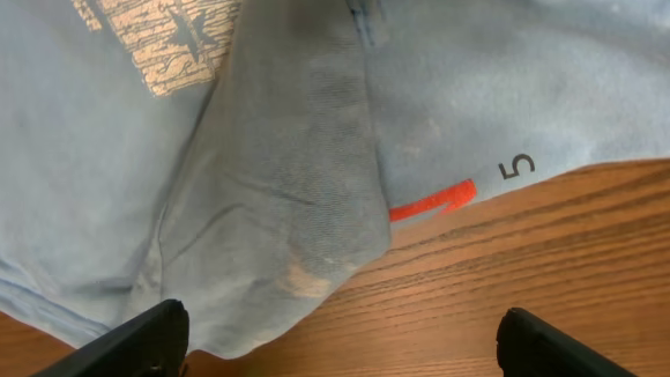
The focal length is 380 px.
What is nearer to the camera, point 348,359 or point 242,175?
point 242,175

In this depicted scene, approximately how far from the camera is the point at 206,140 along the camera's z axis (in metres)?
0.150

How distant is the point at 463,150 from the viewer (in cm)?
15.4

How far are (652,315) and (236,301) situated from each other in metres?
0.225

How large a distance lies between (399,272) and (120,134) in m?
0.144

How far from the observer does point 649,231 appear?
17.3cm

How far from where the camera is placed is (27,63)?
0.145 m

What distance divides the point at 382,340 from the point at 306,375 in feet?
0.199

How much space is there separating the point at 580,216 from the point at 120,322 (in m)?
0.251

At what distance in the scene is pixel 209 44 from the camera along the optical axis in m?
0.139

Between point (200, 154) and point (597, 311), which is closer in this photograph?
point (200, 154)

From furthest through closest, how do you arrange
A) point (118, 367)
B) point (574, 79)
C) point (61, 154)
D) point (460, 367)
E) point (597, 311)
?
point (460, 367) > point (597, 311) > point (61, 154) > point (574, 79) > point (118, 367)

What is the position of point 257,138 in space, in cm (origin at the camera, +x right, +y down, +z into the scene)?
(-2.8, -1.8, 13.7)

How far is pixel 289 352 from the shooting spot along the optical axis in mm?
232

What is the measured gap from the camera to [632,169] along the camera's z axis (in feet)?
0.517

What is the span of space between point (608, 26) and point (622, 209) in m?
0.086

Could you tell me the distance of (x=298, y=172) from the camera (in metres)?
0.140

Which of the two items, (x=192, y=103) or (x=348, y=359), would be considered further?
(x=348, y=359)

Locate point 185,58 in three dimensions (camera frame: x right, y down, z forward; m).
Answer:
(-0.056, -0.049, 0.142)

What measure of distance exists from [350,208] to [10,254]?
181 millimetres

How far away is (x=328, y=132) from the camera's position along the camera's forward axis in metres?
0.133

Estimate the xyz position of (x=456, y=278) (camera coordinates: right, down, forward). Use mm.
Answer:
(64, 47, 194)

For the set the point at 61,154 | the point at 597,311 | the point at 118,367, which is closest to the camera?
the point at 118,367
